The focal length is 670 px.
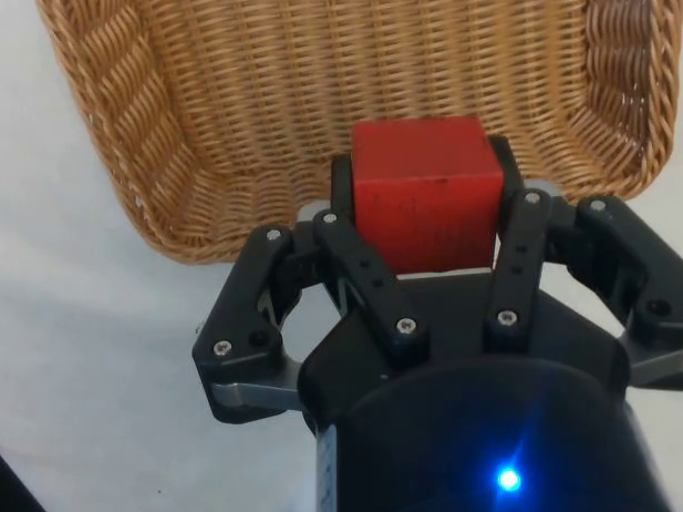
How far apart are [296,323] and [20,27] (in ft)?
0.869

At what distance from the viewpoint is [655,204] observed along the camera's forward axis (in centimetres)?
44.7

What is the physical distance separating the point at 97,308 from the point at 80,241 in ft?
0.198

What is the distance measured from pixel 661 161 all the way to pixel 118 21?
296 mm

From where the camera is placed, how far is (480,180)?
18.9 cm

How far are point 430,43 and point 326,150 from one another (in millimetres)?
88

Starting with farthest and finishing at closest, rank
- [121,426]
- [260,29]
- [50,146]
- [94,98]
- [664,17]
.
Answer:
1. [121,426]
2. [50,146]
3. [260,29]
4. [94,98]
5. [664,17]

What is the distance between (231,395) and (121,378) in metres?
0.430

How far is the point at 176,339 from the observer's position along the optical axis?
523mm

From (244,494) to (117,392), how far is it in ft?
0.533

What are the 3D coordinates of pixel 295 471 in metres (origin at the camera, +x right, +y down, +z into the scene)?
(-0.042, 0.196, 0.609)

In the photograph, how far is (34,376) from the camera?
0.550 metres

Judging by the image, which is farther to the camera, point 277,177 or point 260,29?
point 277,177

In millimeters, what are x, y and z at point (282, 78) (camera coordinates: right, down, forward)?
(-34, -103, 394)

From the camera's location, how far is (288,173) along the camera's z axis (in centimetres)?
42.2

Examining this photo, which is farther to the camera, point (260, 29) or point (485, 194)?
point (260, 29)

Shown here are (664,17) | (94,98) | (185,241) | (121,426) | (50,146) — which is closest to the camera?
(664,17)

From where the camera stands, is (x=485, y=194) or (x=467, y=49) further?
(x=467, y=49)

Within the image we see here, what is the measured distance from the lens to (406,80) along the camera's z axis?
393 mm

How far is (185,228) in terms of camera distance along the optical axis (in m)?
0.405

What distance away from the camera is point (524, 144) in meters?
0.406

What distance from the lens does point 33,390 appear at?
0.559 meters

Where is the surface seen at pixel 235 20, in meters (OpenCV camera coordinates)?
(-0.059, -0.130, 0.376)
